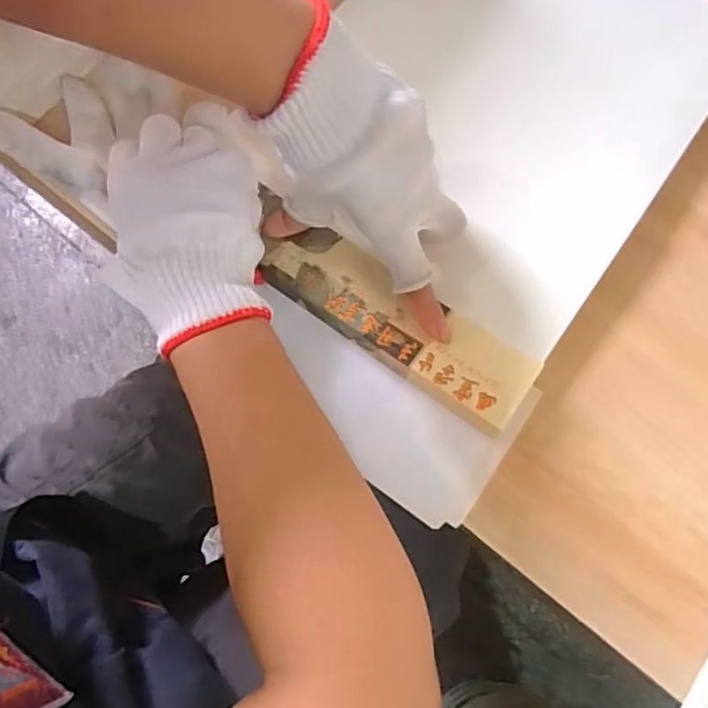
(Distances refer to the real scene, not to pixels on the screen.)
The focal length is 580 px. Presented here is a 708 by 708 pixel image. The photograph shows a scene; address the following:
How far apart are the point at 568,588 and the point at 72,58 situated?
1.456 feet

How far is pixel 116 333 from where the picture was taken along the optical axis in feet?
4.04

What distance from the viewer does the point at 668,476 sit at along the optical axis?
0.34 m

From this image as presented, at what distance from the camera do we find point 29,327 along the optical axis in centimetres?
123.3

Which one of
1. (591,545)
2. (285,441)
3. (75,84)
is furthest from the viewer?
(75,84)

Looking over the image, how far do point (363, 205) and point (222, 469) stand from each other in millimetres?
153

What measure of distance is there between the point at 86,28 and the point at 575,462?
1.065 feet

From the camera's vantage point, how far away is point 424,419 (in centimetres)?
34.3

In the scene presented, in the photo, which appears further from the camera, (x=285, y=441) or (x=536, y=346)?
(x=536, y=346)

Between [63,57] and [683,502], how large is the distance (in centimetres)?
47.2

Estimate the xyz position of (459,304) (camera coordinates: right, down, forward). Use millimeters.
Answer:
(66, -30, 356)

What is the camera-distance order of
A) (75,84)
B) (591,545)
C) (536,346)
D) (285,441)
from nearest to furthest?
(285,441), (591,545), (536,346), (75,84)

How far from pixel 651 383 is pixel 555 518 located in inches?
4.21

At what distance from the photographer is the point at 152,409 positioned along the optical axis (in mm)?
490

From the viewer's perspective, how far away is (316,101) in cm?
26.3

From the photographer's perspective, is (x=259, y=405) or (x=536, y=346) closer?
(x=259, y=405)

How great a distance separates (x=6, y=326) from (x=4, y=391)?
13.5 cm

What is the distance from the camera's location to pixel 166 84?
0.40 metres

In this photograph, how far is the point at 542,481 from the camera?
340 millimetres

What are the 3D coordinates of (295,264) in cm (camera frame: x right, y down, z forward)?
(-3.5, -5.5, 36.1)

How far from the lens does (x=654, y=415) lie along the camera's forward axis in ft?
1.16

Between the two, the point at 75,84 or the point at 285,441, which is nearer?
the point at 285,441

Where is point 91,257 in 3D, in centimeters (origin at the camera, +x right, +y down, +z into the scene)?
(-57.8, -21.3, 130.5)
